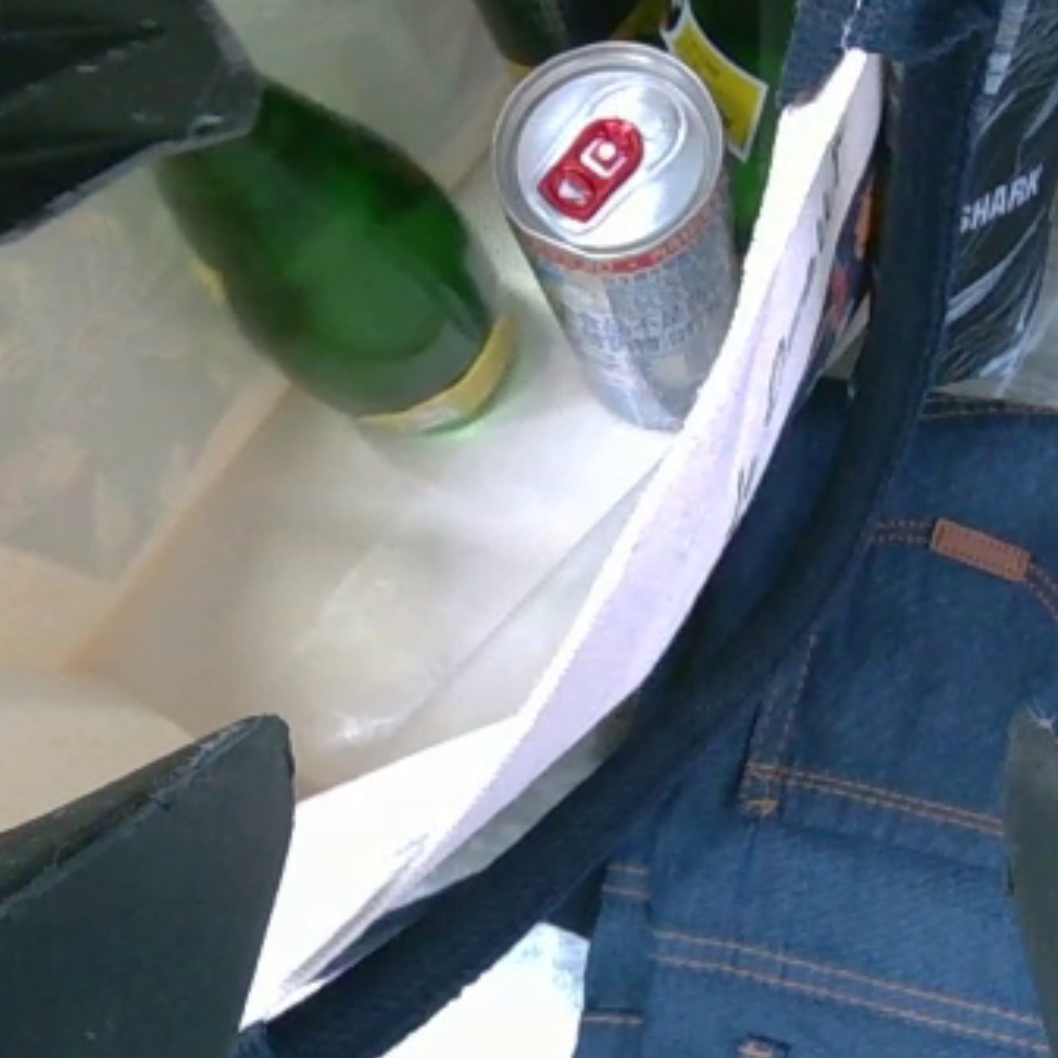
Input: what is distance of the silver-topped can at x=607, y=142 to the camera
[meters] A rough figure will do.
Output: Roughly 0.27 meters from the viewpoint.
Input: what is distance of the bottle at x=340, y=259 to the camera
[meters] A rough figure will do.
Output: Roughly 0.31 meters from the viewpoint.
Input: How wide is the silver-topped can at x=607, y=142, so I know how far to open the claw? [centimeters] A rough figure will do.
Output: Just about 5 centimeters.
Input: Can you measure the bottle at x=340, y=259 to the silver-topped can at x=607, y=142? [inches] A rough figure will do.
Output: Around 3 inches.
